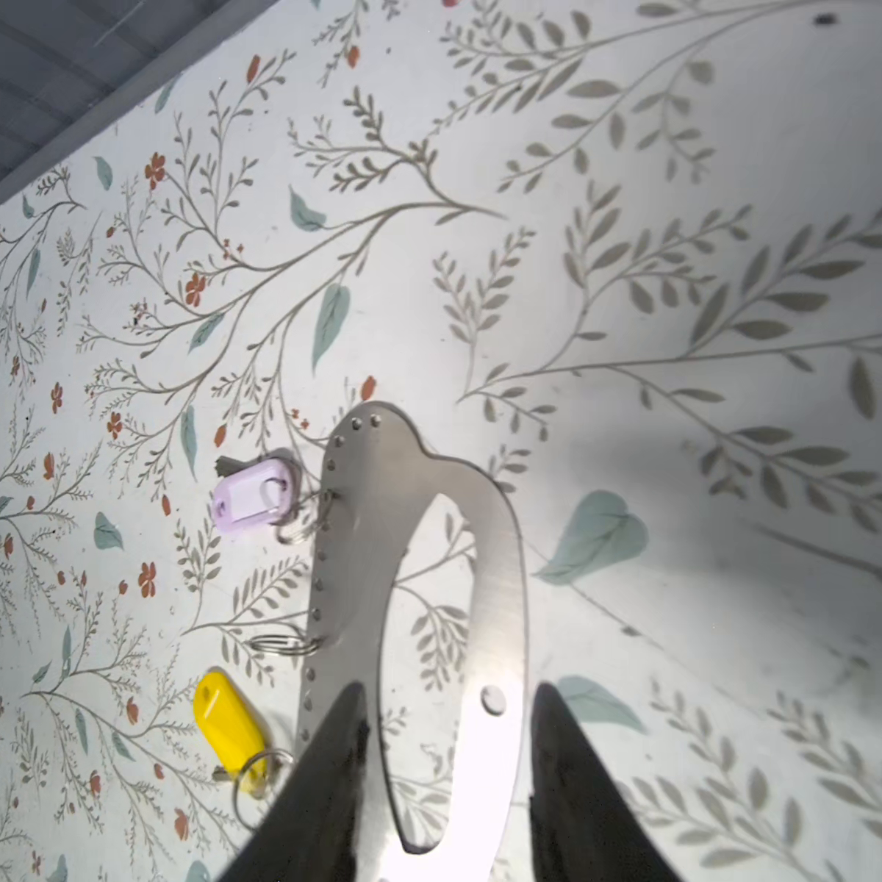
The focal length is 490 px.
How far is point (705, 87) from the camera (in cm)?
12.2
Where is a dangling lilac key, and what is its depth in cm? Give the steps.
Pixel: (252, 500)
Edge pixels: (245, 469), (261, 526)
Apparent size = sqrt((261 - 245)^2 + (526 - 469)^2) = 59 px
Physical size ≈ 2.3 cm
Distance from the camera = focal length * physical size / apparent size = 490 * 2.3 / 59 = 19.1 cm
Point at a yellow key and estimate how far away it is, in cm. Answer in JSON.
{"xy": [228, 727], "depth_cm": 19.5}
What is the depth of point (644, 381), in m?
0.126
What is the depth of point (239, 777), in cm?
19.1
